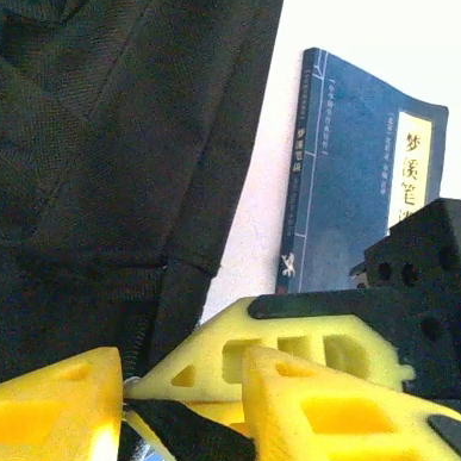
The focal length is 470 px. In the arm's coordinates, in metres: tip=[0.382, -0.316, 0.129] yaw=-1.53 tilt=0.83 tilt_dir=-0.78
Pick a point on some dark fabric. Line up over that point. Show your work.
Dark fabric: pixel (212, 453)
Spot straight below the gripper: (10, 309)
Gap right in the picture ≈ 0.007 m
Gap up in the picture ≈ -0.018 m
Picture right, in the arm's axes = (cos(yaw), sin(yaw)) = (cos(-1.53), sin(-1.53)) = (0.041, -0.999)
Picture up, in the arm's axes = (-sin(yaw), cos(yaw)) = (0.999, 0.041)
Move = gap right × picture right + gap up × picture up = 0.007 × (0.041, -0.999) + (-0.018) × (0.999, 0.041) = (-0.018, -0.008) m
Goal = tip + move = (0.382, -0.316) + (-0.018, -0.008) = (0.364, -0.324) m
Distance to move = √((-0.018)² + (-0.008)²) = 0.01970 m
Lined up before the move (within 0.02 m)? 0.01970 < 0.02, so yes
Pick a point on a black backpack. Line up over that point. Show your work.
Black backpack: pixel (29, 89)
Spot straight below the gripper: (10, 309)
Gap right in the picture ≈ -0.012 m, after correcting for the viewing angle (in raw pixels, the point is right of the landing spot)
Gap up in the picture ≈ 0.069 m
Picture right, in the arm's axes = (cos(yaw), sin(yaw)) = (cos(-1.53), sin(-1.53)) = (0.041, -0.999)
Picture up, in the arm's axes = (-sin(yaw), cos(yaw)) = (0.999, 0.041)
Move = gap right × picture right + gap up × picture up = -0.012 × (0.041, -0.999) + 0.069 × (0.999, 0.041) = (0.068, 0.015) m
Goal = tip + move = (0.382, -0.316) + (0.068, 0.015) = (0.450, -0.301) m
Distance to move = √(0.068² + 0.015²) = 0.070 m
Lined up before the move (within 0.02 m)? 0.070 ≥ 0.02, so no
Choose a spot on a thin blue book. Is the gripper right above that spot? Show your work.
Thin blue book: pixel (368, 141)
Spot straight below the gripper: (10, 309)
Gap right in the picture ≈ 0.231 m
Gap up in the picture ≈ 0.087 m
Picture right, in the arm's axes = (cos(yaw), sin(yaw)) = (cos(-1.53), sin(-1.53)) = (0.041, -0.999)
Picture up, in the arm's axes = (-sin(yaw), cos(yaw)) = (0.999, 0.041)
Move = gap right × picture right + gap up × picture up = 0.231 × (0.041, -0.999) + 0.087 × (0.999, 0.041) = (0.096, -0.227) m
Goal = tip + move = (0.382, -0.316) + (0.096, -0.227) = (0.478, -0.543) m
Distance to move = √(0.096² + (-0.227)²) = 0.246 m
Lined up (within 0.02 m)? 0.246 ≥ 0.02, so no
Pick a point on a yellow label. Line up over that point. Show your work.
Yellow label: pixel (413, 131)
Spot straight below the gripper: (10, 309)
Gap right in the picture ≈ 0.277 m
Gap up in the picture ≈ 0.097 m
Picture right, in the arm's axes = (cos(yaw), sin(yaw)) = (cos(-1.53), sin(-1.53)) = (0.041, -0.999)
Picture up, in the arm's axes = (-sin(yaw), cos(yaw)) = (0.999, 0.041)
Move = gap right × picture right + gap up × picture up = 0.277 × (0.041, -0.999) + 0.097 × (0.999, 0.041) = (0.108, -0.273) m
Goal = tip + move = (0.382, -0.316) + (0.108, -0.273) = (0.490, -0.589) m
Distance to move = √(0.108² + (-0.273)²) = 0.294 m
Lined up before the move (within 0.02 m)? 0.294 ≥ 0.02, so no
